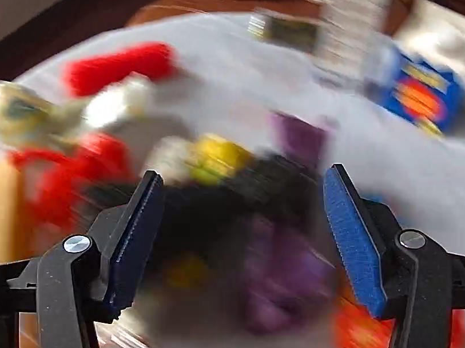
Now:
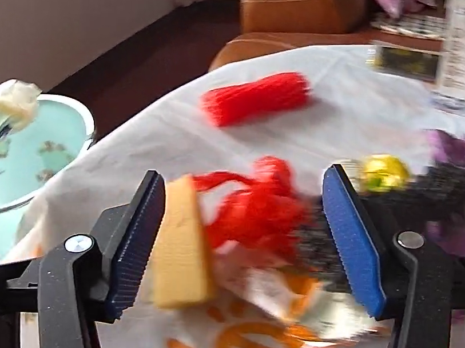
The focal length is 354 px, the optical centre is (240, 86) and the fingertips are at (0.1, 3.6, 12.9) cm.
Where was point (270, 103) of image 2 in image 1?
[129, 76]
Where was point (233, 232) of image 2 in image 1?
[43, 214]
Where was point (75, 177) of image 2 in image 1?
out of view
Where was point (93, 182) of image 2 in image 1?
out of view
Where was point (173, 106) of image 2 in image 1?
[39, 78]
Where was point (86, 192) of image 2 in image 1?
out of view
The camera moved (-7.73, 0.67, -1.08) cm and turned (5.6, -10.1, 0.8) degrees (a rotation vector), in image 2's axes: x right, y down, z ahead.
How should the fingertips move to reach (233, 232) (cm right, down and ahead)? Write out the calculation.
Same point in image 1: (43, 214)
Lens distortion: too large to triangulate
Depth ≈ 19.3 cm
Right of the camera ≈ -0.4 cm
Down from the camera ≈ 8.5 cm
From the fingertips = (right, down, depth) - fingertips = (-0.4, 8.5, 19.3) - (0.1, 3.6, 12.9) = (-0.5, 4.9, 6.4) cm
If I closed now, would that point be between the fingertips? no
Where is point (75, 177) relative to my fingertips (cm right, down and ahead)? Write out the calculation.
Same point in image 1: out of view, so can't triangulate
Depth ≈ 25.7 cm
Right of the camera ≈ -13.3 cm
Down from the camera ≈ 7.3 cm
From the fingertips = (right, down, depth) - fingertips = (-13.3, 7.3, 25.7) - (0.1, 3.6, 12.9) = (-13.4, 3.7, 12.8) cm
If I closed now, would that point be between the fingertips? no
